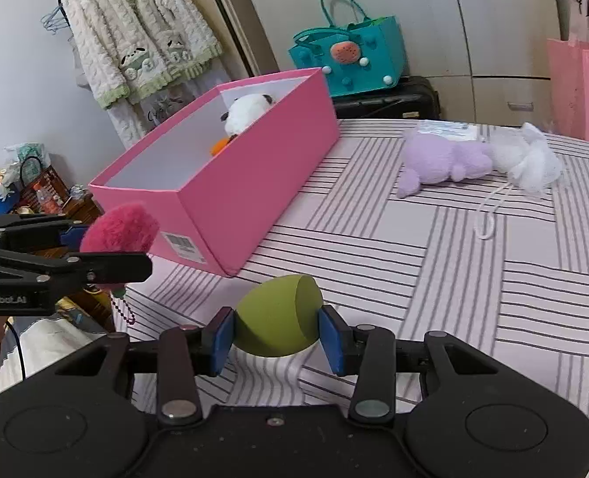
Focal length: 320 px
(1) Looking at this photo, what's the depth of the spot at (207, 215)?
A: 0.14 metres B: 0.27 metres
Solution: B
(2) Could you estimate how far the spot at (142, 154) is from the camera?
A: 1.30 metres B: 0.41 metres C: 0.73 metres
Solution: B
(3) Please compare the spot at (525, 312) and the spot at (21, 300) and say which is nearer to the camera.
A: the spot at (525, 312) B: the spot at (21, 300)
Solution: B
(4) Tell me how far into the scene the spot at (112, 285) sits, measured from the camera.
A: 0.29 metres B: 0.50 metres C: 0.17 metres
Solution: C
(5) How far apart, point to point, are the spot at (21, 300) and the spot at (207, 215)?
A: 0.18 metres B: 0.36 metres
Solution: A
